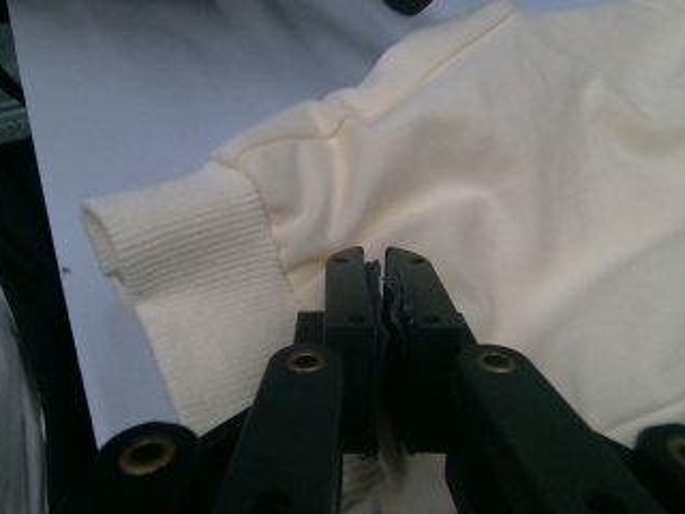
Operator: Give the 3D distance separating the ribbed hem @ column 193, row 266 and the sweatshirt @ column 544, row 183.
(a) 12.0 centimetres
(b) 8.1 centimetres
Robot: (a)
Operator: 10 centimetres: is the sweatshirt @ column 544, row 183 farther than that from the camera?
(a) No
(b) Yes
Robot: (b)
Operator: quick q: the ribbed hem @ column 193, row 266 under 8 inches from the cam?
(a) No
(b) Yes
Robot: (b)
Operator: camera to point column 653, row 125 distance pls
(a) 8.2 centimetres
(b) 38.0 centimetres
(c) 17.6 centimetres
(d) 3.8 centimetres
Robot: (c)
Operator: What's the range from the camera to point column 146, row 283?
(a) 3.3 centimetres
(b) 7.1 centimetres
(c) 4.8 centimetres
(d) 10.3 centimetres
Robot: (d)
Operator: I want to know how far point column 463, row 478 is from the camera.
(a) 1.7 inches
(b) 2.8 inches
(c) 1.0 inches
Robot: (b)
